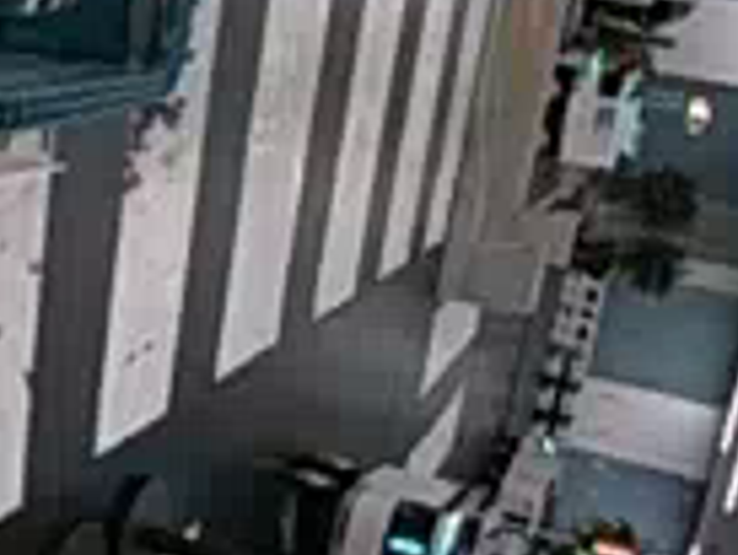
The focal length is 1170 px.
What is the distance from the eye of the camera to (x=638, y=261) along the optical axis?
14.399 meters

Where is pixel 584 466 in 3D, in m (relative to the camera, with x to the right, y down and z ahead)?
(2.646, 2.366, 14.625)

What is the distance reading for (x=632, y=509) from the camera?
1444.5 centimetres

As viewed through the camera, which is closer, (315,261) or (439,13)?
(315,261)

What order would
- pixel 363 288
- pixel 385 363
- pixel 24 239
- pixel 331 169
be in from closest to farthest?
pixel 24 239 < pixel 331 169 < pixel 363 288 < pixel 385 363

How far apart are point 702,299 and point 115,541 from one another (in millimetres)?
12327

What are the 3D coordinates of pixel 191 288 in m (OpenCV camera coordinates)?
(-0.463, 0.031, 3.002)

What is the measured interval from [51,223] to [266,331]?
5.041 feet

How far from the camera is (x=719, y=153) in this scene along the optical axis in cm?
1422.2

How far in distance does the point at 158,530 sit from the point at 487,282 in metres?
4.089

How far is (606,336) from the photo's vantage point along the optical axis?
1455.3 centimetres

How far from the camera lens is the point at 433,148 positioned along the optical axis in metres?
5.676

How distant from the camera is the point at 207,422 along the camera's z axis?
3363mm

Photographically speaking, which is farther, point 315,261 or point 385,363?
point 385,363

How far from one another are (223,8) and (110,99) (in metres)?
2.520

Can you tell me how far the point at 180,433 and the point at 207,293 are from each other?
1.286ft

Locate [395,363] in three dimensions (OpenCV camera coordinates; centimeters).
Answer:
(12.7, 45.5, 607.3)

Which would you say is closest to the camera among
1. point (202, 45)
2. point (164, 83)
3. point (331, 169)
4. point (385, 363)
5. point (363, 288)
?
point (164, 83)

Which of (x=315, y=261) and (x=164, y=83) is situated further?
(x=315, y=261)

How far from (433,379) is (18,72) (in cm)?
713.1

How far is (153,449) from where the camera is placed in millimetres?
2997

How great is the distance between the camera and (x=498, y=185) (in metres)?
7.235

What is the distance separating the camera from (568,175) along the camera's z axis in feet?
32.034
